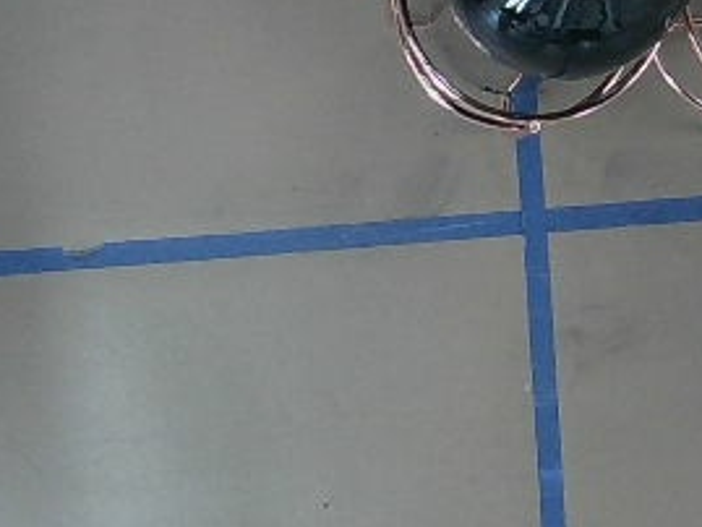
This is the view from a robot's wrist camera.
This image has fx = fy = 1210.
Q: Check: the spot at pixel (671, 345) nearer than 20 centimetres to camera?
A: No.
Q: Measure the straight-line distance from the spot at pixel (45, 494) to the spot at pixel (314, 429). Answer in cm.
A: 11.3 centimetres.
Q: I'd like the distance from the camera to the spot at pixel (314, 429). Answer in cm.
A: 48.9 centimetres.
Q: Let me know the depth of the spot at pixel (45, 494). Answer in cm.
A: 49.7 centimetres.
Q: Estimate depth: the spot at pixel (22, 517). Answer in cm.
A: 49.8 centimetres.
